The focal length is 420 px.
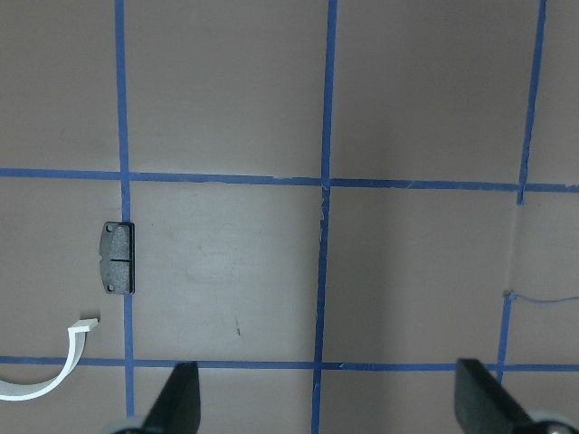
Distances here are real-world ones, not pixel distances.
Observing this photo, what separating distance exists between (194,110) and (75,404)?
406mm

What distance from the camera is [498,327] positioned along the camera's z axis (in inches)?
21.35

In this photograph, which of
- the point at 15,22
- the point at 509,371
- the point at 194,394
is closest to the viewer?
the point at 194,394

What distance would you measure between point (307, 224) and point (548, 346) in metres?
0.359

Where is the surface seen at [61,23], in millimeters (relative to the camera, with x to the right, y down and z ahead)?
(-259, -219, 469)

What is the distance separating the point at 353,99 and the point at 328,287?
22.9 cm

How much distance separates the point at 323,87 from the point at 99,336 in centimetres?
41.3

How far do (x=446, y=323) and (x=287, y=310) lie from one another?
20.5cm

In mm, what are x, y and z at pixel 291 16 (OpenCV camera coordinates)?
(0, -229, 475)

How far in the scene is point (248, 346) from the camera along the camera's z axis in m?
0.536

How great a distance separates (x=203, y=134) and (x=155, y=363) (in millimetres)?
295

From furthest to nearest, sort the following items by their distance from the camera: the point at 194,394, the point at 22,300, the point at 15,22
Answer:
the point at 22,300, the point at 15,22, the point at 194,394

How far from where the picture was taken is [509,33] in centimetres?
48.5

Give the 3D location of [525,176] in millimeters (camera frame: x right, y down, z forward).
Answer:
(285, -51, 512)

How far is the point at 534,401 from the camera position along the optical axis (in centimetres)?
56.0

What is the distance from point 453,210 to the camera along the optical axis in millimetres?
516

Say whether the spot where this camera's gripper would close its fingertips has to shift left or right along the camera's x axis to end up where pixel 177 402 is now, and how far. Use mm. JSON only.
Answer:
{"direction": "left", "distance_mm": 45}

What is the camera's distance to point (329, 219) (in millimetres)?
513

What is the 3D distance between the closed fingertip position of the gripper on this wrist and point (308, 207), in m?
0.357

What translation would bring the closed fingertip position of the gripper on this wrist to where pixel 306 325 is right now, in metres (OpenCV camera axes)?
(0.006, 0.078, 0.373)

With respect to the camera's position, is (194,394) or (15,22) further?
(15,22)

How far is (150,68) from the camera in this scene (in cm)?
47.9

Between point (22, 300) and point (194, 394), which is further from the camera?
point (22, 300)

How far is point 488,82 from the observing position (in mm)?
494

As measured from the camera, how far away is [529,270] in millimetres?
532

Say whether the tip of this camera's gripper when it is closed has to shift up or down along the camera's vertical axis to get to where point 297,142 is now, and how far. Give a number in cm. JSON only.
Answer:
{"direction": "up", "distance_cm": 14.8}

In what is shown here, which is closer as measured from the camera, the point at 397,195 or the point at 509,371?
the point at 397,195
